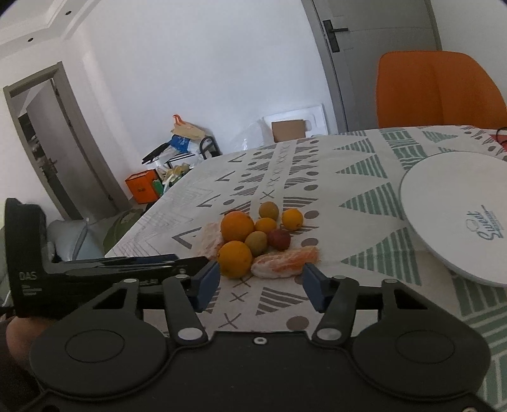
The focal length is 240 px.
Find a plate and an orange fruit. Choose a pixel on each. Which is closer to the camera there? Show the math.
Plate: pixel (453, 196), depth ≈ 20.7 cm
Orange fruit: pixel (236, 225), depth ≈ 26.6 cm
Depths: 20.7 < 26.6
Closer: plate
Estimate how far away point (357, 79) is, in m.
1.315
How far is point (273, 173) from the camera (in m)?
0.402
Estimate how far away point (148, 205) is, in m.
2.355
